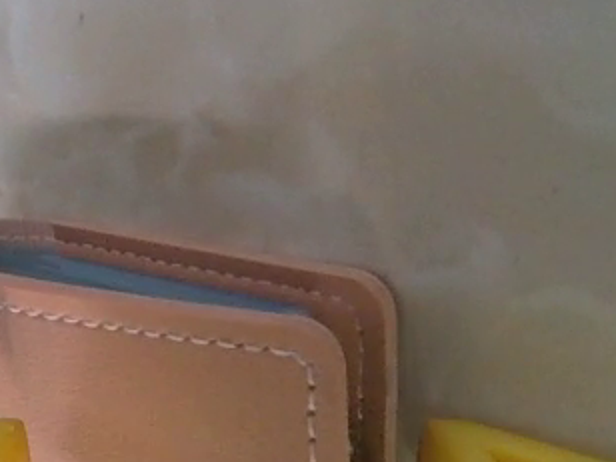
Estimate the camera's range to point (113, 437). Use millimeters. Roughly is fine. Answer in a sentence.
That's 93 mm.

the depth at point (603, 221) in millimeters? Roughly is fine. Answer in a sentence.
The camera is 82 mm from point (603, 221).

Out of point (185, 175) and point (113, 345), which one is the farther away? Tell me briefly.
Farther: point (185, 175)

Depth order question: does point (91, 245) come after point (465, 253) going away from the camera? Yes or no?
Yes.

How far off is point (547, 333) from whoever took this picture in millimeters? Roughly is fine. Answer in a sentence.
It's 89 mm away.

